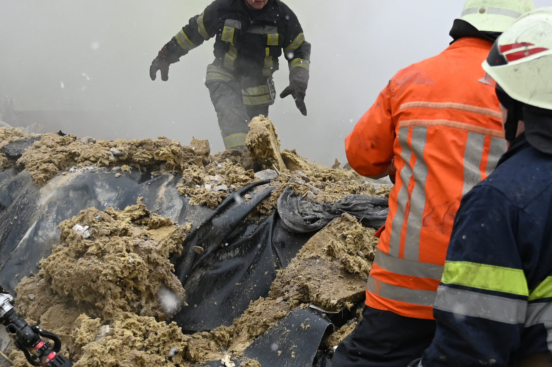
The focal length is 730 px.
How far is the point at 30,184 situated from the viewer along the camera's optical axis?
4.77 metres

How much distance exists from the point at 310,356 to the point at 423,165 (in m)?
1.24

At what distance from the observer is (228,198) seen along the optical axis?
4231 millimetres

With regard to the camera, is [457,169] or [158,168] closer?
[457,169]

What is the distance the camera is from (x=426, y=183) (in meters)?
2.51

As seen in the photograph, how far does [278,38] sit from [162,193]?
8.10 feet

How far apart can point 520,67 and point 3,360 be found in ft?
10.5

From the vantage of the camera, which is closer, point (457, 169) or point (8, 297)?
point (457, 169)

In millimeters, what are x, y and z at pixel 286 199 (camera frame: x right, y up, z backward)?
(60, -98, -4138)

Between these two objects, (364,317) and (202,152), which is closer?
(364,317)

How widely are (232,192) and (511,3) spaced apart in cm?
214

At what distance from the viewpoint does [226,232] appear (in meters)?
4.09

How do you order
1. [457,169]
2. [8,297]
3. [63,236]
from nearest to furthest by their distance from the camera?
[457,169], [8,297], [63,236]

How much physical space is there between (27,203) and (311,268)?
6.62 ft

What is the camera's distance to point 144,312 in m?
3.74

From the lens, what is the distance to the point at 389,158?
282 cm

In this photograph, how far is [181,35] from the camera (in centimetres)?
656

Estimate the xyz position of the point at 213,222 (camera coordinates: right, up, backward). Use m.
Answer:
(-0.35, -0.23, -4.12)

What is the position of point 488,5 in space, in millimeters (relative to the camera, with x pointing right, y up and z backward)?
(757, 624, -2688)

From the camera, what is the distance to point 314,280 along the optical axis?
12.0ft

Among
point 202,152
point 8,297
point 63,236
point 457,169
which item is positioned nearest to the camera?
point 457,169

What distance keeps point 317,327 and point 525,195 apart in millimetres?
1925

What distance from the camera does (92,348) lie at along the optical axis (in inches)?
127
